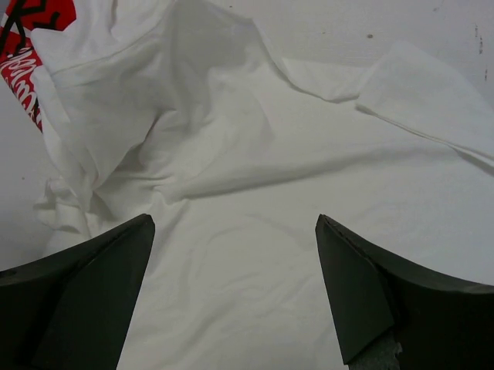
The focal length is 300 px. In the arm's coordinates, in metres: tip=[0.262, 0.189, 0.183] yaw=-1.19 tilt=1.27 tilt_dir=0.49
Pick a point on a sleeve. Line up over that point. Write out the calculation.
Sleeve: at (424, 101)
Going straight down, the gripper lands at: (294, 263)
Gap right in the picture ≈ 0.142 m
Gap up in the picture ≈ 0.156 m
Picture right, in the arm's axes = (cos(yaw), sin(yaw)) = (cos(-1.19), sin(-1.19)) = (0.372, -0.928)
Picture up, in the arm's axes = (-sin(yaw), cos(yaw)) = (0.928, 0.372)
Move = gap right × picture right + gap up × picture up = 0.142 × (0.372, -0.928) + 0.156 × (0.928, 0.372) = (0.198, -0.074) m
New position = tip + move = (0.262, 0.189) + (0.198, -0.074) = (0.460, 0.115) m
Length of the move = √(0.198² + (-0.074)²) = 0.211 m
Lined up before the move (within 0.02 m)? 0.211 ≥ 0.02, so no
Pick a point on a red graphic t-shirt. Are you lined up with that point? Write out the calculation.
Red graphic t-shirt: at (23, 62)
Going straight down, the gripper lands at: (294, 263)
Gap right in the picture ≈ -0.307 m
Gap up in the picture ≈ 0.238 m
Picture right, in the arm's axes = (cos(yaw), sin(yaw)) = (cos(-1.19), sin(-1.19)) = (0.372, -0.928)
Picture up, in the arm's axes = (-sin(yaw), cos(yaw)) = (0.928, 0.372)
Move = gap right × picture right + gap up × picture up = -0.307 × (0.372, -0.928) + 0.238 × (0.928, 0.372) = (0.107, 0.373) m
New position = tip + move = (0.262, 0.189) + (0.107, 0.373) = (0.369, 0.562) m
Length of the move = √(0.107² + 0.373²) = 0.388 m
Lined up (within 0.02 m)? 0.388 ≥ 0.02, so no
